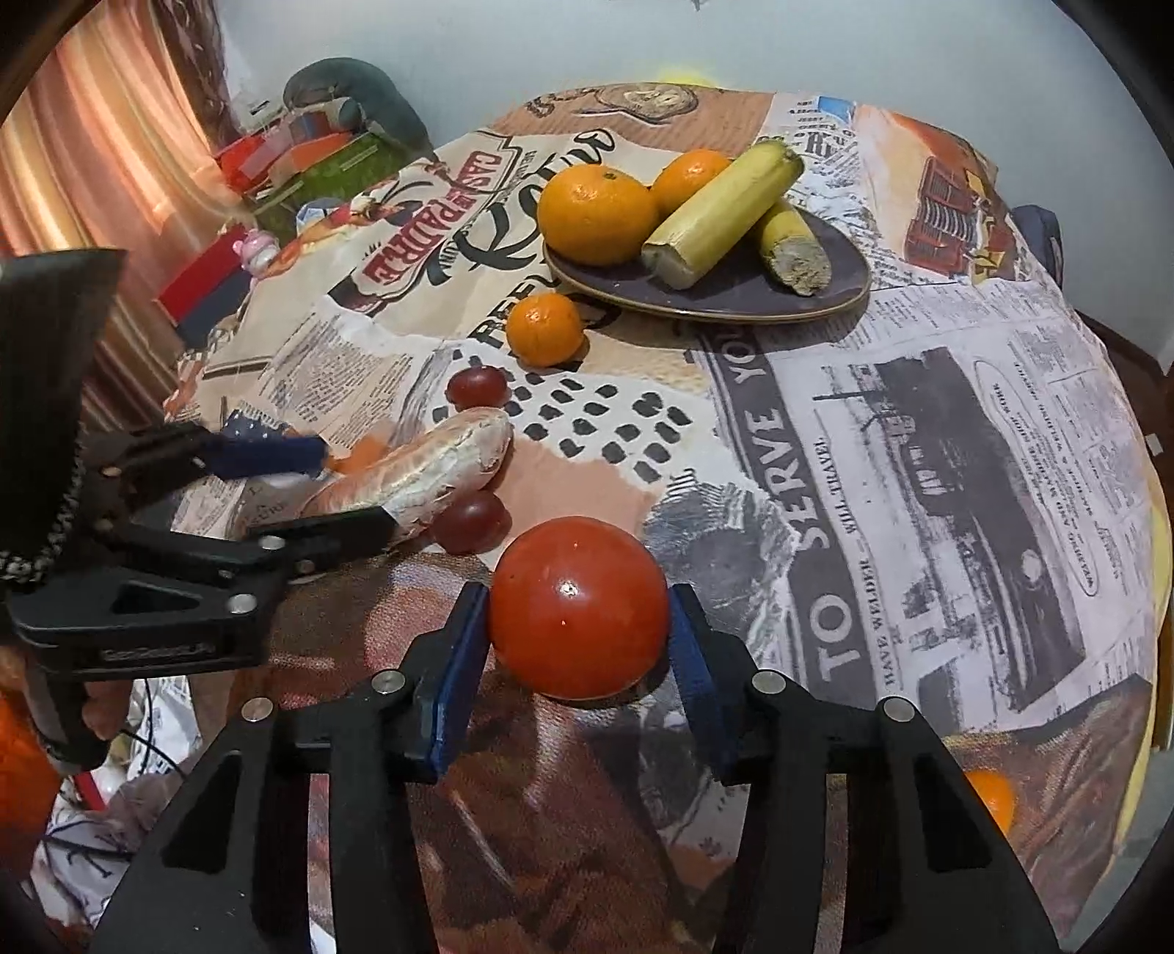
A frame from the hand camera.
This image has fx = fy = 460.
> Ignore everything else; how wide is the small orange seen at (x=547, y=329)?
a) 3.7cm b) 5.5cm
a)
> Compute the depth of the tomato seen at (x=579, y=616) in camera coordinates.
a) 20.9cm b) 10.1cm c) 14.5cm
b)
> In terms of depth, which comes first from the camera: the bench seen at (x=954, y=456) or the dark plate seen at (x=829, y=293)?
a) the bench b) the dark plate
a)
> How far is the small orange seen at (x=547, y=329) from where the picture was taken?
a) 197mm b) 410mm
a)
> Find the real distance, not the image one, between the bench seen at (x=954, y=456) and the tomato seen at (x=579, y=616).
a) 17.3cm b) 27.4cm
a)
